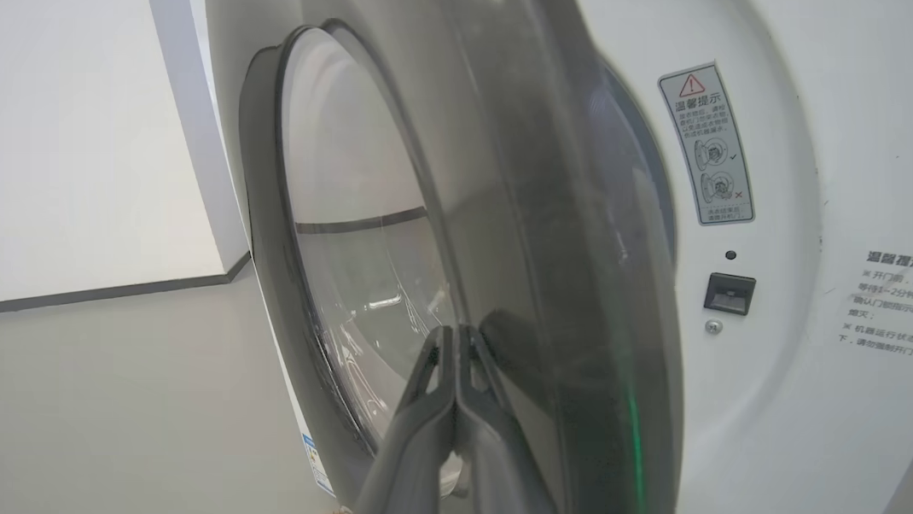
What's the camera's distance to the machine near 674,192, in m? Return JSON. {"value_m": 0.215}
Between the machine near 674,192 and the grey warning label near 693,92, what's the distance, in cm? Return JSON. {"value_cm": 4.8}
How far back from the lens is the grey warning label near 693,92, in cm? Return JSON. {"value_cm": 19.4}
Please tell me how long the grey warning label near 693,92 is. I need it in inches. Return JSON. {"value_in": 3.0}
